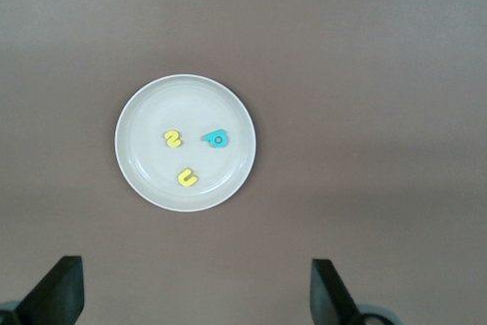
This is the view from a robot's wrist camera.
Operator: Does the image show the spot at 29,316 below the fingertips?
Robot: yes
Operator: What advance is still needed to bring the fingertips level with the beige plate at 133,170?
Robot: approximately 39.8 centimetres
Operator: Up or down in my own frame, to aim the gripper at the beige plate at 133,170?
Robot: down
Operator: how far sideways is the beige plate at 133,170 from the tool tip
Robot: left by 11.9 centimetres
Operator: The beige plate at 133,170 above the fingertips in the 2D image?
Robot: yes
